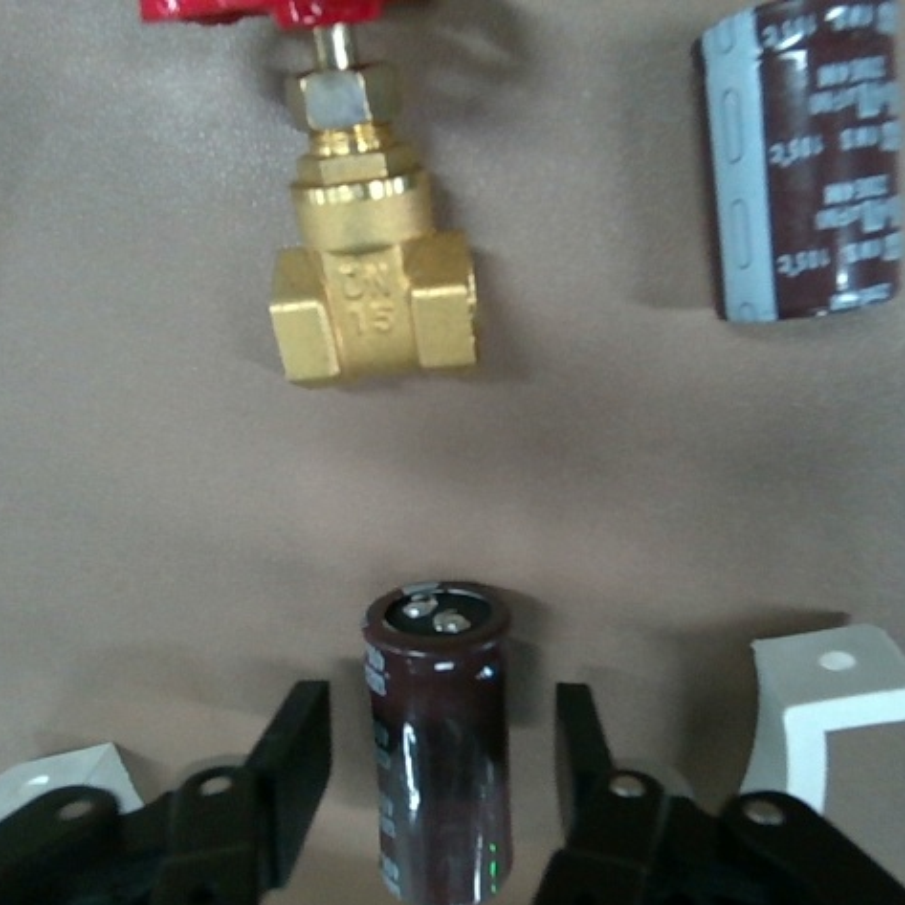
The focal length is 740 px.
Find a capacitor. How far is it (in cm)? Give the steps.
Location: (435, 636)
Edges: (376, 746), (506, 745)
Span in the image = sqrt((506 - 376)^2 + (746 - 745)^2) = 130 px
Real span ≈ 2.5 cm
Depth = focal length * real span / span in the image = 740 * 2.5 / 130 = 14.2 cm
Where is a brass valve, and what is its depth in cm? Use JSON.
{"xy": [375, 297], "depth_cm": 12.3}
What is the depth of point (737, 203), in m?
0.119
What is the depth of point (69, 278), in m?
0.147
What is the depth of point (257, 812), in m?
0.111
